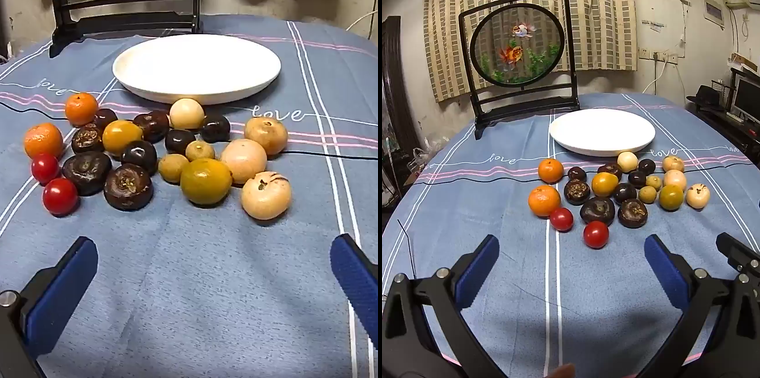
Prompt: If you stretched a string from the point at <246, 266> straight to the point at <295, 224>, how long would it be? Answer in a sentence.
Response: The point at <295, 224> lies at a distance from the point at <246, 266> of about 5.6cm.

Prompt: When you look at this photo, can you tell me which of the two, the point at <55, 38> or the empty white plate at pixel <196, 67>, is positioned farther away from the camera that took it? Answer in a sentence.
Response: Comparing the empty white plate at pixel <196, 67> and the point at <55, 38>, the more distant object is the point at <55, 38>.

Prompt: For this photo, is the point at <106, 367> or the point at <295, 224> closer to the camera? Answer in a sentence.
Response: Between the point at <106, 367> and the point at <295, 224>, the one that comes first in depth is the point at <106, 367>.

